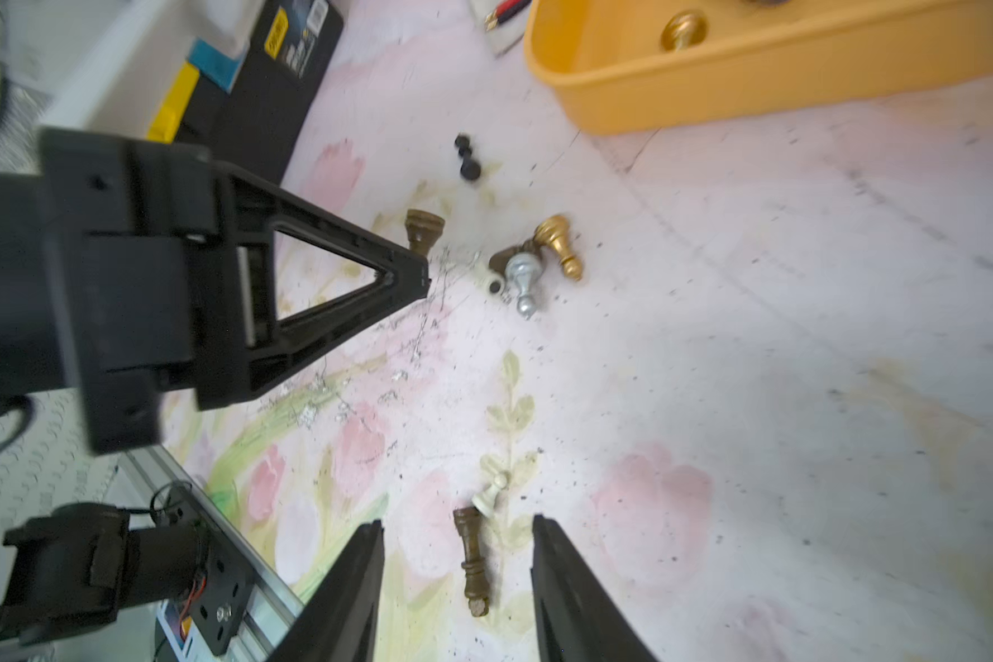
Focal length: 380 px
claw alignment to the silver pawn at pixel (525, 266): Right: 4.8 cm / up: 0.9 cm
fingers to the silver pawn at pixel (525, 266) forward along the gripper's pointing direction: 18.1 cm
